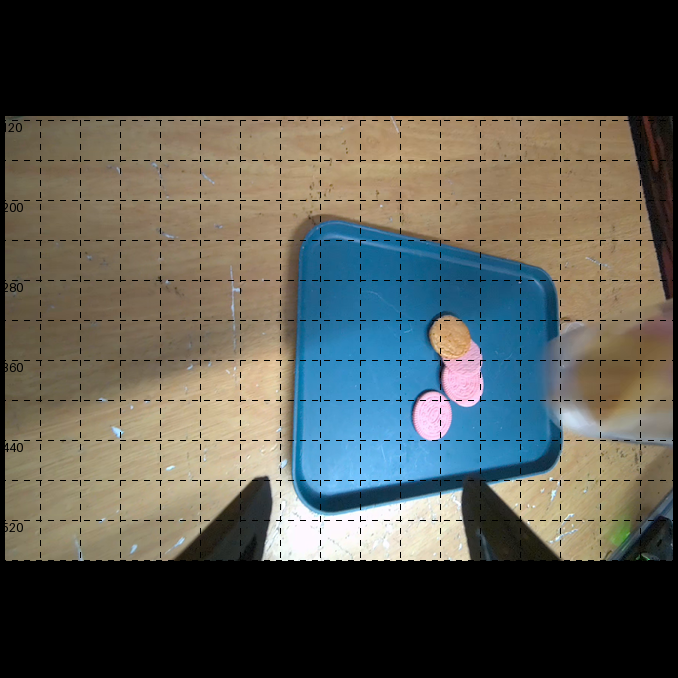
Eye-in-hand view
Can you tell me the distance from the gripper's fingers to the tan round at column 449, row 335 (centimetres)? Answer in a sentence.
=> Distance from the claw tips to the tan round at column 449, row 335 is estimated at 18.7 cm.
